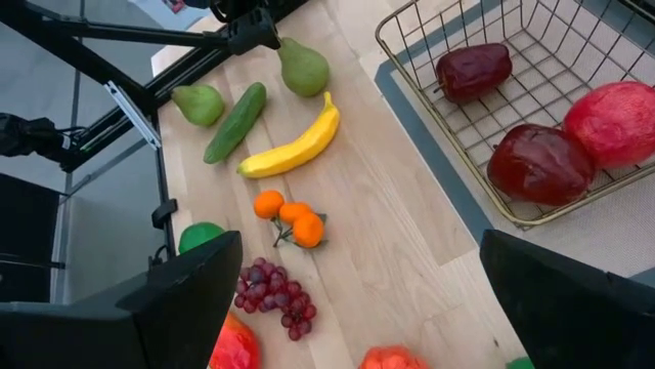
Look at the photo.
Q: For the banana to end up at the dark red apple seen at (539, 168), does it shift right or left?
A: right
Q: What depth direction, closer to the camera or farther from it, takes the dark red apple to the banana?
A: farther
